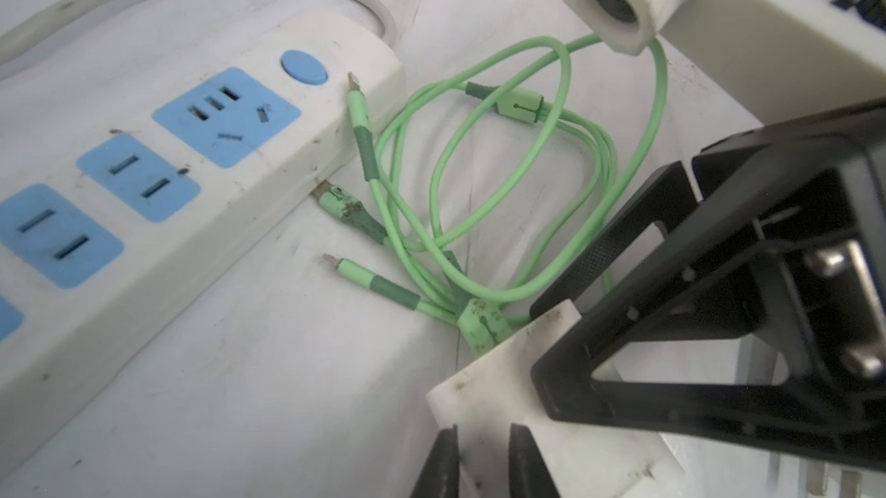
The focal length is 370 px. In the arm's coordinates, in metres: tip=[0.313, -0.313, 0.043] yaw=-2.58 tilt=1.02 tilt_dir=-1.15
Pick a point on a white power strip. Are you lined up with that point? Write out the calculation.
White power strip: at (191, 284)
Where the gripper would land, going straight down: (486, 450)
Offset right in the image: about -0.092 m
Offset up in the image: about 0.045 m
Image right, in the arm's axes = (cos(yaw), sin(yaw)) = (cos(-2.58), sin(-2.58)) = (-0.846, -0.533)
Image up, in the arm's axes = (-sin(yaw), cos(yaw)) = (0.533, -0.846)
Move = offset right * image right + offset up * image up = -0.092 * (-0.846, -0.533) + 0.045 * (0.533, -0.846) = (0.102, 0.011) m
Goal = tip + move = (0.313, -0.313) + (0.102, 0.011) = (0.415, -0.302) m
Distance to move = sqrt(0.102^2 + 0.011^2) = 0.103 m
Lined up (within 0.02 m)? 0.103 >= 0.02, so no
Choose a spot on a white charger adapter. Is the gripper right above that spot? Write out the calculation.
White charger adapter: at (582, 467)
Where the gripper would land, going straight down: (486, 450)
Offset right in the image: about 0.025 m
Offset up in the image: about -0.004 m
Image right, in the arm's axes = (cos(yaw), sin(yaw)) = (cos(-2.58), sin(-2.58)) = (-0.846, -0.533)
Image up, in the arm's axes = (-sin(yaw), cos(yaw)) = (0.533, -0.846)
Move = offset right * image right + offset up * image up = 0.025 * (-0.846, -0.533) + (-0.004) * (0.533, -0.846) = (-0.023, -0.010) m
Goal = tip + move = (0.313, -0.313) + (-0.023, -0.010) = (0.290, -0.323) m
Distance to move = sqrt((-0.023)^2 + (-0.010)^2) = 0.025 m
Lined up (within 0.02 m)? 0.025 >= 0.02, so no
